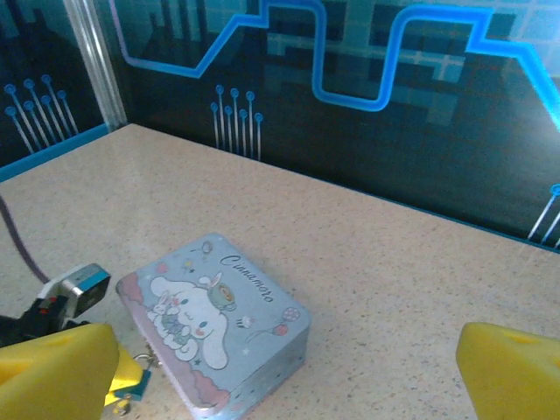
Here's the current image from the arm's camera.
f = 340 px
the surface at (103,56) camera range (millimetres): 788
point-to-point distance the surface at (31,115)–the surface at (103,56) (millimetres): 207
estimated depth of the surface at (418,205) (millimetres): 601
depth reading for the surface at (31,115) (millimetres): 725
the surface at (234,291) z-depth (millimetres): 349
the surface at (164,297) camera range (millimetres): 344
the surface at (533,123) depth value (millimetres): 455
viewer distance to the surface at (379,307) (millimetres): 426
